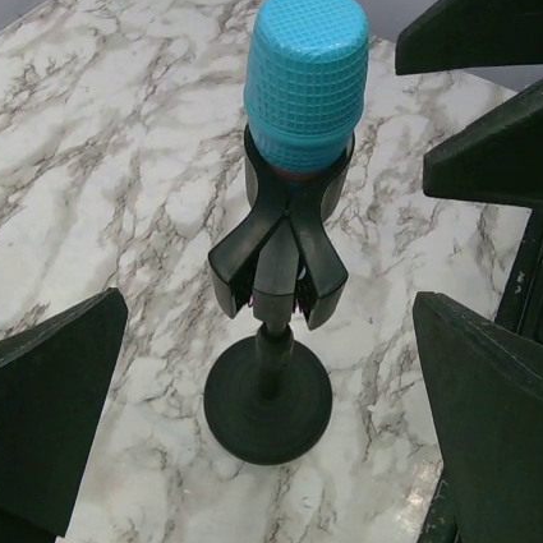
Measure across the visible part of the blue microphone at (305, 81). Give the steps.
Physical span ≈ 4.1 cm
Edge pixels: (247, 75), (365, 88)
Apparent span = √((365 - 247)² + (88 - 75)²) = 119 px
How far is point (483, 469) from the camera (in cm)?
9.7
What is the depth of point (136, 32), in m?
0.682
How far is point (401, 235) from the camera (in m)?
0.536
